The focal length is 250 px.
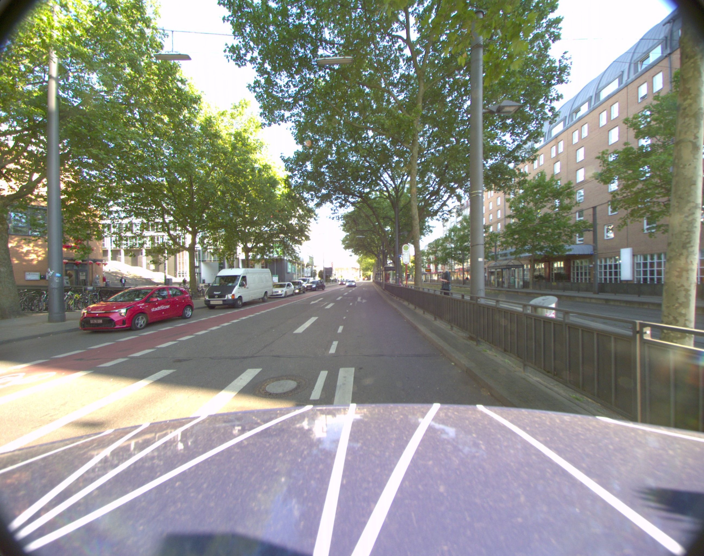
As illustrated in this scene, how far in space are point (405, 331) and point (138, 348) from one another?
7.42 m

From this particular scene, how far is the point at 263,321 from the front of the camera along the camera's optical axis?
10.3 meters

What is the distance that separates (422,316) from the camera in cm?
949

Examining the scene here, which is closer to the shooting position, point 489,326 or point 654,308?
point 489,326

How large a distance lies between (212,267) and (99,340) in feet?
229

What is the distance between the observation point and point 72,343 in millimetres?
7255

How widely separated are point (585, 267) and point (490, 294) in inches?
915

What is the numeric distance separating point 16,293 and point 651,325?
25.0 meters

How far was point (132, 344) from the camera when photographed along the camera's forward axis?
693cm

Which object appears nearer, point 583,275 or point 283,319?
point 283,319

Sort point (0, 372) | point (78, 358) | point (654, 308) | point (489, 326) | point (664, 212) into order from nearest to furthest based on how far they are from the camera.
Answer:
point (489, 326)
point (0, 372)
point (78, 358)
point (654, 308)
point (664, 212)

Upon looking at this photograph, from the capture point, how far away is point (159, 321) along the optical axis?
925 centimetres

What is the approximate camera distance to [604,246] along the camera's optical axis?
29.9m

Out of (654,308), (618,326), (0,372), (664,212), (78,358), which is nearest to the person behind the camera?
(0,372)

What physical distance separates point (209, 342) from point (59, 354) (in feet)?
11.4

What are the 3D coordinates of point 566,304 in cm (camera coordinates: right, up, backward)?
(1279, -142, -1485)

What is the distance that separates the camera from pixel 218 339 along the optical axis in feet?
24.0

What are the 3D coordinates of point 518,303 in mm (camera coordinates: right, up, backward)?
(10385, -1450, -15587)

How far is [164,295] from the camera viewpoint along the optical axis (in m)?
9.69

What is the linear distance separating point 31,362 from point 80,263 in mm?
8841

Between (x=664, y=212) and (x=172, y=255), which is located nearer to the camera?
(x=664, y=212)

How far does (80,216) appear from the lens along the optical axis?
1251cm

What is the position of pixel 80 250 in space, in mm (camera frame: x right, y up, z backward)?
(-13423, 1473, -12156)
